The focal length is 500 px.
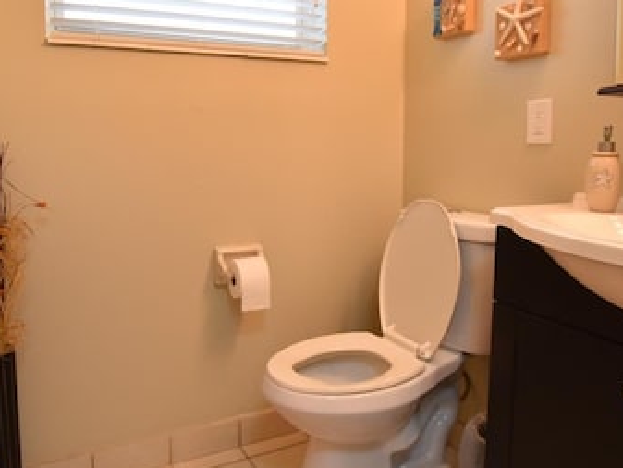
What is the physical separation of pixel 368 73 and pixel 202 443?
1.49 m

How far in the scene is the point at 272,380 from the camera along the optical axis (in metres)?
1.44

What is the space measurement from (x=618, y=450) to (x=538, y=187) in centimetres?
75

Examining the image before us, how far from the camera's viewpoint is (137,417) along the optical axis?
1.73 m

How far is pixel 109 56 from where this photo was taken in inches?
58.5

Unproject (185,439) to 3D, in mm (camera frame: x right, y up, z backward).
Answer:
(-449, -709, -1806)

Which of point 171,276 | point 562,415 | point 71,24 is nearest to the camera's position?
point 562,415

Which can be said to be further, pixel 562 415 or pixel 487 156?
pixel 487 156

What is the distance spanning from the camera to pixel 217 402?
1.85 metres

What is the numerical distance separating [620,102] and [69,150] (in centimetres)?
155

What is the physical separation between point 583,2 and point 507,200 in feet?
1.95

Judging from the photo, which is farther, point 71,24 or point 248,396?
point 248,396

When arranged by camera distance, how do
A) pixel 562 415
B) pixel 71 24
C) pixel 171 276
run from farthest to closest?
1. pixel 171 276
2. pixel 71 24
3. pixel 562 415

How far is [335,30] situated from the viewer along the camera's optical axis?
1.81 metres

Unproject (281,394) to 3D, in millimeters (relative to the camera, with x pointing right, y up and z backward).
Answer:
(-87, -427, -1399)

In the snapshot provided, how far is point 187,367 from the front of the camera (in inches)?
69.9

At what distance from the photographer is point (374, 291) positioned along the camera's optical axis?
81.6 inches

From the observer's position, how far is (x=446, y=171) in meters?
1.83

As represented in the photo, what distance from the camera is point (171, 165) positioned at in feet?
5.34

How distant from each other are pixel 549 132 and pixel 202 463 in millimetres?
1569

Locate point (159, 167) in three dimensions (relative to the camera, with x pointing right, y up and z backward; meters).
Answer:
(-0.51, 0.22, -1.61)

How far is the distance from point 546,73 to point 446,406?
1086 mm
